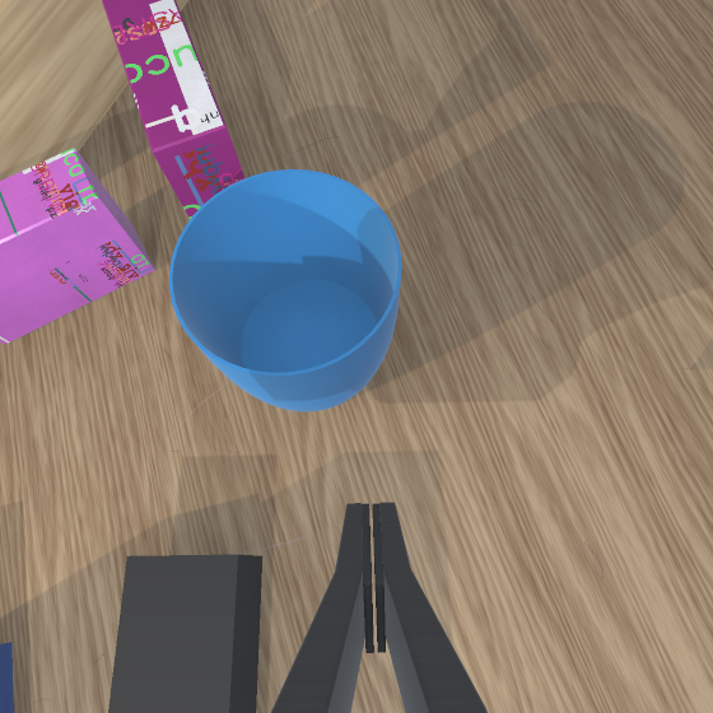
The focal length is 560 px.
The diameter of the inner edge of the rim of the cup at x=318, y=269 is 74 millimetres.
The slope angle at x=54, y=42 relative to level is 90 deg.
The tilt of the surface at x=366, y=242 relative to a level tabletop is 87 deg.
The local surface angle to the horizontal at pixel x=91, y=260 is 90 deg.
